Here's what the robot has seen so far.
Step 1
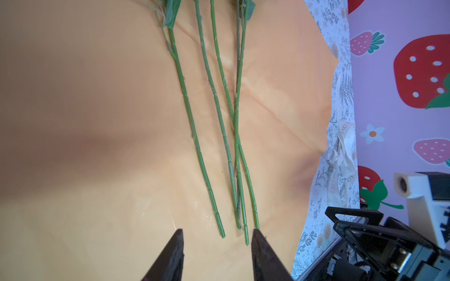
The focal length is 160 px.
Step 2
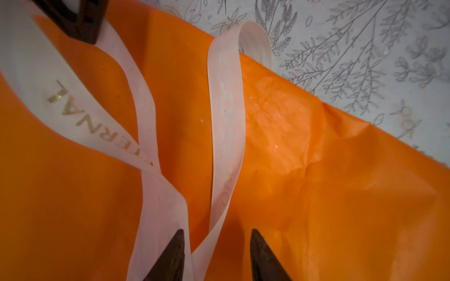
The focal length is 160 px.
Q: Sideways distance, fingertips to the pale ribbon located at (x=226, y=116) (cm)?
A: 0.7 centimetres to the right.
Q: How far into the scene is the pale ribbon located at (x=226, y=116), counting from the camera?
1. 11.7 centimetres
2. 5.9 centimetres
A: 1
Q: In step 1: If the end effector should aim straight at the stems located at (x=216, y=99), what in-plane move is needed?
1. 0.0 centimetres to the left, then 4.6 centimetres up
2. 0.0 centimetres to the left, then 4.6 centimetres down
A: 1
